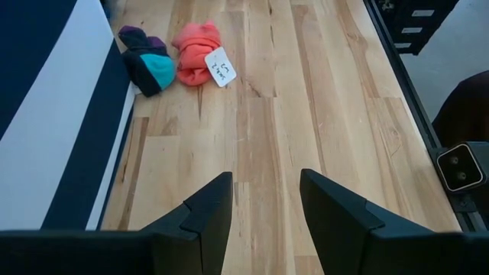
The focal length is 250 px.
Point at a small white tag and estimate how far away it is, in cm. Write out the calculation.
Position in the image: (219, 66)
Edge pixels: (212, 51), (228, 82)
Span in the image = √((228 - 212)² + (82 - 51)²) = 35 px
Physical span ≈ 4.8 cm
Depth = focal length × physical span / span in the image = 250 × 4.8 / 35 = 34.3 cm
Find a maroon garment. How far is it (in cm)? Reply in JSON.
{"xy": [461, 122], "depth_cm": 51.2}
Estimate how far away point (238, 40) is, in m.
0.419
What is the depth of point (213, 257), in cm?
6.9
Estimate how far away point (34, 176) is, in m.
0.172
